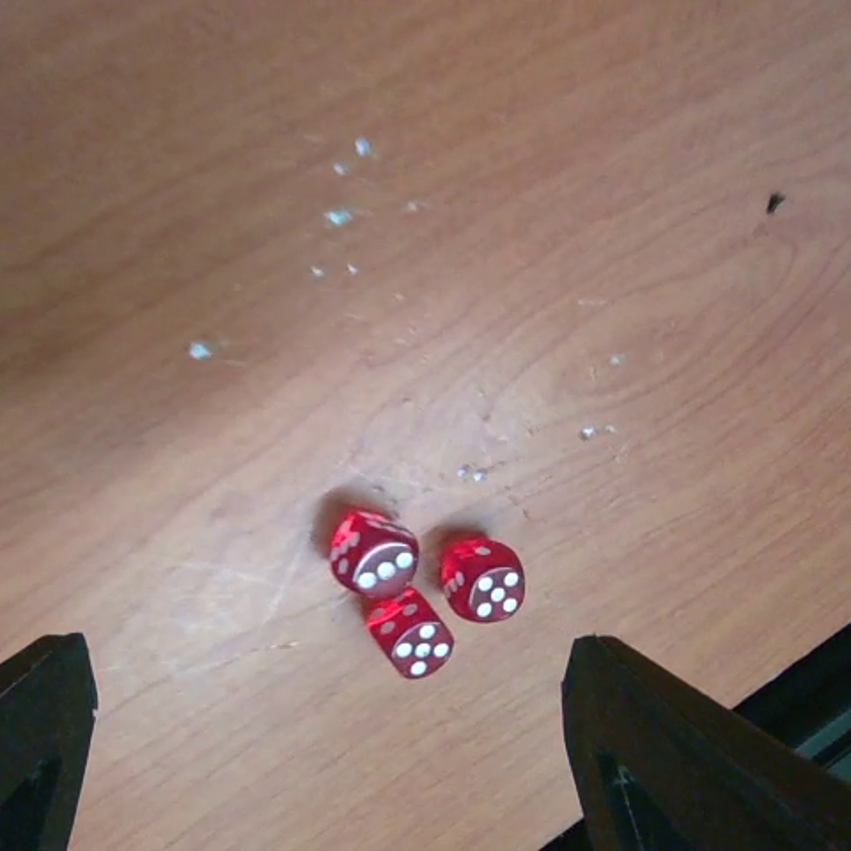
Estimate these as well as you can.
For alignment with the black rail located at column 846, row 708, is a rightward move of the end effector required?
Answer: Yes.
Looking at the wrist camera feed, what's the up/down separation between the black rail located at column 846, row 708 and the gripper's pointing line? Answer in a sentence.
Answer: According to the wrist camera, the black rail located at column 846, row 708 sits relative to the claw's center line at 11.7 cm down.
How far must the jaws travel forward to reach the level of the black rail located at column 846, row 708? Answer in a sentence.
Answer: The gripper's remaining advance to be level with the black rail located at column 846, row 708 is 10.5 cm.
